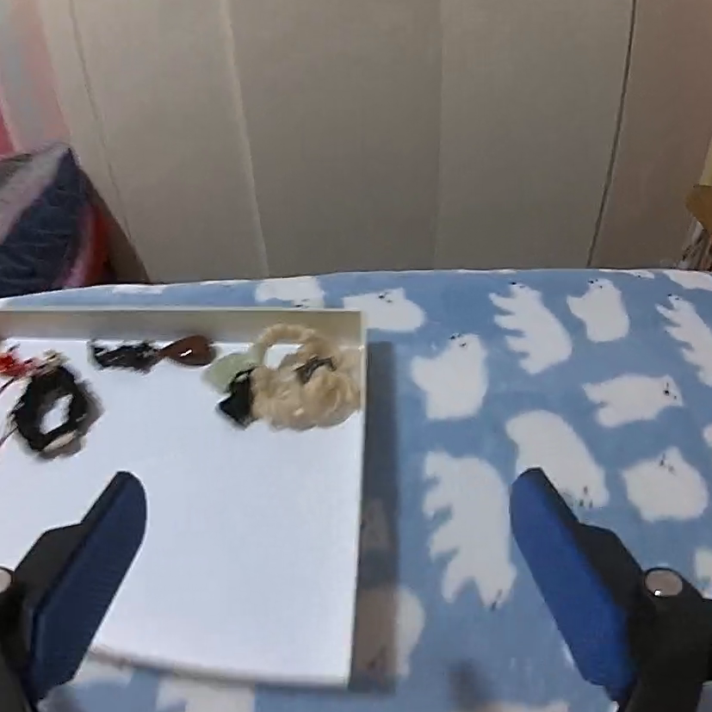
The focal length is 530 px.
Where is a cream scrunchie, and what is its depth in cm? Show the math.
Pixel: (292, 398)
Edges: (251, 378), (359, 375)
Size in the image = √((359 − 251)² + (378 − 375)²) = 108 px
Real size ≈ 7.0 cm
Depth = focal length × real size ÷ size in the image = 530 × 7.0 ÷ 108 = 34.4 cm
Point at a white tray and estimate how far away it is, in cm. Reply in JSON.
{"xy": [239, 584], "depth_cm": 25.8}
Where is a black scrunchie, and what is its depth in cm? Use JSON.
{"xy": [48, 386], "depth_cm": 35.0}
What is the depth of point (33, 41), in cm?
134.8
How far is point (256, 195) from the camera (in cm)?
113.1
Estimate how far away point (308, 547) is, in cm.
27.2
